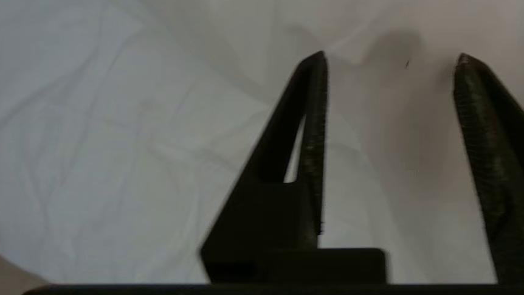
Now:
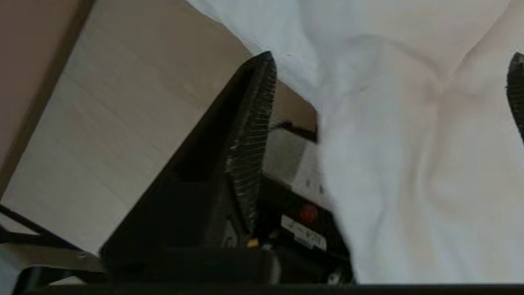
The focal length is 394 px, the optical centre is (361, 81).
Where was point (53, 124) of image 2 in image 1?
out of view
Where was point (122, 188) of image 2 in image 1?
out of view
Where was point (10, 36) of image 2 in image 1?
out of view
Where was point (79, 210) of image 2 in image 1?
out of view
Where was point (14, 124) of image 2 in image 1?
out of view
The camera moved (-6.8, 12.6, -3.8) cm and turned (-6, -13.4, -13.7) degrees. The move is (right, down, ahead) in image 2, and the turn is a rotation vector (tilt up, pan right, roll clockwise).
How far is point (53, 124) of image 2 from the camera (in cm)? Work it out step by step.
Match in image 1: out of view, so can't triangulate
Estimated depth ≈ 144.6 cm
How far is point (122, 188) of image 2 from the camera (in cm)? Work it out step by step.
Match in image 1: out of view, so can't triangulate
Estimated depth ≈ 129.5 cm
